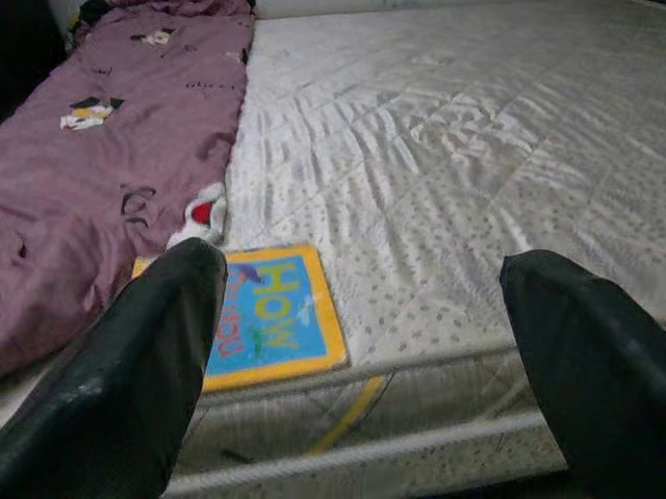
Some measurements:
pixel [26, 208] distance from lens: 510 mm
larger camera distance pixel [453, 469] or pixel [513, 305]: pixel [453, 469]
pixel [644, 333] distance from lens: 63 mm
